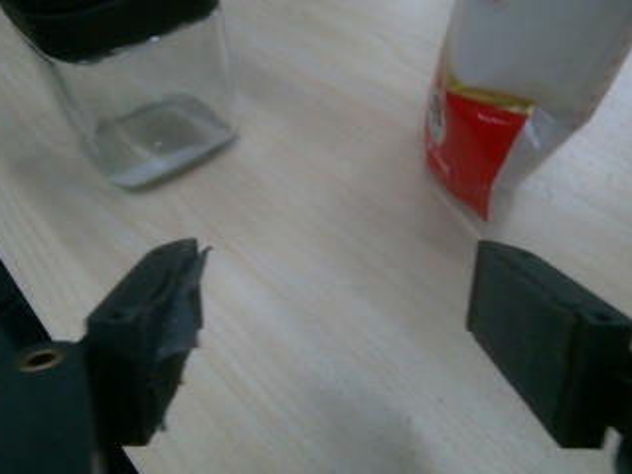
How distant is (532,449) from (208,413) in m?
0.103

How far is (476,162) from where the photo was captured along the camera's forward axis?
0.159m

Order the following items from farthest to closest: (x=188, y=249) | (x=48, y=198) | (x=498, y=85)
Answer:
(x=48, y=198) > (x=498, y=85) > (x=188, y=249)

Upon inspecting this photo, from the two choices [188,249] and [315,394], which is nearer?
[188,249]

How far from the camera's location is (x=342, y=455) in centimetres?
13.4

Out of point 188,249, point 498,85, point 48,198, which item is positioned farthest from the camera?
point 48,198

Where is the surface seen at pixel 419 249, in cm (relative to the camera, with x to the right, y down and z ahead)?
(4.3, 0.5, 18.3)

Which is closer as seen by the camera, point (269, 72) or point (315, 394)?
point (315, 394)

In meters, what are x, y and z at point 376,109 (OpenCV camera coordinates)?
(0.033, -0.072, 0.243)

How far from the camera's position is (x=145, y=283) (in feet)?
0.251

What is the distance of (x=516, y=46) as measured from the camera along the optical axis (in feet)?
0.422

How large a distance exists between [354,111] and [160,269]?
184 mm

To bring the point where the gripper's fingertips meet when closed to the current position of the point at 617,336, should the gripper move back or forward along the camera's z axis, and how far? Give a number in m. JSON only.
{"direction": "back", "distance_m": 0.045}

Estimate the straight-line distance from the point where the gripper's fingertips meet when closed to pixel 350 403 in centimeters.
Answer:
5.9

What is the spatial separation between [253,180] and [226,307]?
0.228ft

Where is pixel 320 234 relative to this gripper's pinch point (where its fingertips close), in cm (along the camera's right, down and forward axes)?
(-0.1, -0.8, 7.5)

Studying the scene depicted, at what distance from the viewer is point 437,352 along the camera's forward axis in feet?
0.509

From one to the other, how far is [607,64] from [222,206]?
0.490 ft

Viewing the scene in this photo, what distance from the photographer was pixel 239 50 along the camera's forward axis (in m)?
0.284

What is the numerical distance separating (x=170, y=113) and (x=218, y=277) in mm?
77

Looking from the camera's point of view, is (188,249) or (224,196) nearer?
(188,249)

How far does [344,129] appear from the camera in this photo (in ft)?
0.763

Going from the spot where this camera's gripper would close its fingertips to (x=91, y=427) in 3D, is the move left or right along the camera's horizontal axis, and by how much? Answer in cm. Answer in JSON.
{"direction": "left", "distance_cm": 3.0}

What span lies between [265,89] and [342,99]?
0.153 ft

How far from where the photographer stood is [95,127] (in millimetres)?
176

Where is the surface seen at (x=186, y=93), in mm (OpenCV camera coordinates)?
(-57, -63, 185)

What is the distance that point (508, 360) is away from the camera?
0.290 ft
